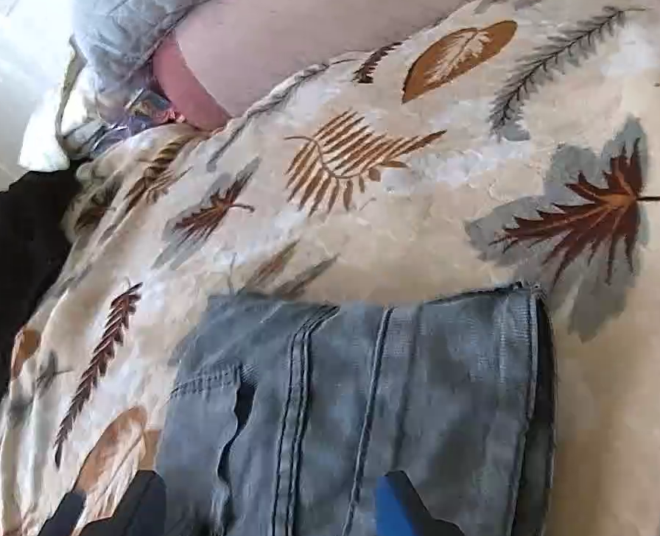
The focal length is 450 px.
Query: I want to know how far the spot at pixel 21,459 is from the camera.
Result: About 39.9 centimeters from the camera.
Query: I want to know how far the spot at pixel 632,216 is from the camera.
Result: About 21.9 centimeters from the camera.
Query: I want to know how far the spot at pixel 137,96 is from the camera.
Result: About 70.2 centimeters from the camera.
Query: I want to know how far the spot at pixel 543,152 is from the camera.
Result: About 28.7 centimeters from the camera.
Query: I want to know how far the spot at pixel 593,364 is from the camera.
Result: About 18.9 centimeters from the camera.
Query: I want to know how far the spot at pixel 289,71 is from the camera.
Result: About 62.4 centimeters from the camera.
